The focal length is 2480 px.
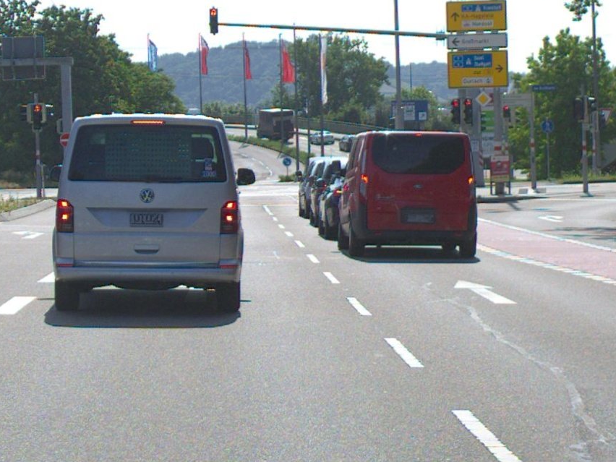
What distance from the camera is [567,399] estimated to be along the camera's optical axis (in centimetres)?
1577

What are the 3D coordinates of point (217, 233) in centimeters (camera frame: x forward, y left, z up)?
(2341, 86, -2)

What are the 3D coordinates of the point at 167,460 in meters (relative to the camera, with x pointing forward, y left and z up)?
(12.55, 0.71, -1.15)

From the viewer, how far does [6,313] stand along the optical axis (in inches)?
922

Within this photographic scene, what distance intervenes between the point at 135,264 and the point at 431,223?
50.1 ft

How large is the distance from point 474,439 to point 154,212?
10.3 metres

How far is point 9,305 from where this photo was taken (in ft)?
80.2

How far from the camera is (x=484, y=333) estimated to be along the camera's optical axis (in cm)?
2127

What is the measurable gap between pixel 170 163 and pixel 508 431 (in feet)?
33.1

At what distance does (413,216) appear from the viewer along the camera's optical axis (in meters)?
38.2

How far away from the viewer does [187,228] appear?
76.7ft

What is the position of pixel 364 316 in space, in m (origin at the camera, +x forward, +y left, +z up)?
(23.51, -0.53, -0.80)

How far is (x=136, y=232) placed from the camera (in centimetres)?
2339

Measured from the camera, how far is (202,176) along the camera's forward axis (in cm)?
2346

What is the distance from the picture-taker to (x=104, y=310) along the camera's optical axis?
2385 centimetres

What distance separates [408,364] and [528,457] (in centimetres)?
534
